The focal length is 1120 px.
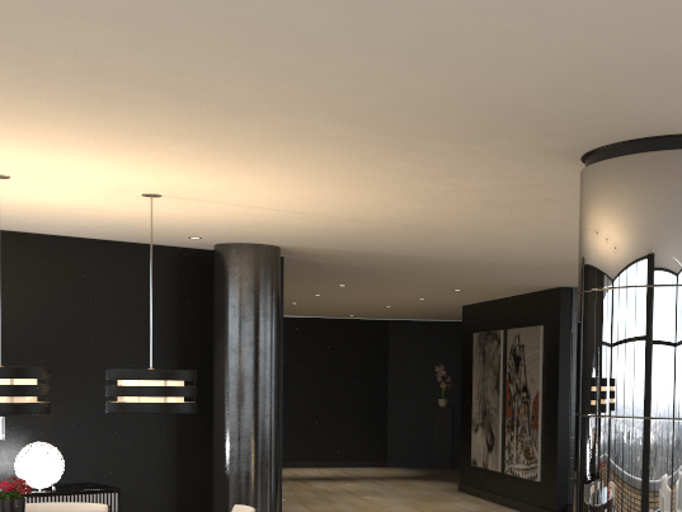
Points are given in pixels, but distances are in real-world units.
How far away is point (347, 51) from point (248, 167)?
7.29ft

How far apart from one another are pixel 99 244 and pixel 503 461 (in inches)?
273

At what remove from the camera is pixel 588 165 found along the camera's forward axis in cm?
536

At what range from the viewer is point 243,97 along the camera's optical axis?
461 centimetres

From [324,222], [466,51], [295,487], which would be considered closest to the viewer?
[466,51]

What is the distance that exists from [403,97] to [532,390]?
30.8 ft

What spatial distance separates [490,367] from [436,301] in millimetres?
1372

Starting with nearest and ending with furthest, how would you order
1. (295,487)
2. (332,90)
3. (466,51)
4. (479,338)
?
(466,51)
(332,90)
(479,338)
(295,487)

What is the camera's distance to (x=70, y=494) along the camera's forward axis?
8477mm

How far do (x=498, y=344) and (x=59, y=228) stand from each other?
289 inches

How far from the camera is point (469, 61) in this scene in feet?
13.1

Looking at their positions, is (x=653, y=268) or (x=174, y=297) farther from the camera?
(x=174, y=297)

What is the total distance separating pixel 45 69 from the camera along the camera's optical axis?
14.2ft

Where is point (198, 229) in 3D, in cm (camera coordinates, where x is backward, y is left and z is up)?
(-866, 105, 18)

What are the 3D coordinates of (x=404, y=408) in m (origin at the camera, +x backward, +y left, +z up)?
(-20.62, -1.16, -2.80)

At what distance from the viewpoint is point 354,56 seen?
3.98m

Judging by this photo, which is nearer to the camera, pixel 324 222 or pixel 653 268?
pixel 653 268

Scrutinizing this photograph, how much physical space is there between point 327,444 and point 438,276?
9085 mm

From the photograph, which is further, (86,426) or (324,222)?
(86,426)

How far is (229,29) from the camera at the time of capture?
12.3 ft

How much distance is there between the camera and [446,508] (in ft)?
45.6

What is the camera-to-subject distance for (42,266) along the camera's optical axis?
9.16 m

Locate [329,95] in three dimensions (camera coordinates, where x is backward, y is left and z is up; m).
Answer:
(-4.53, 0.04, 0.61)
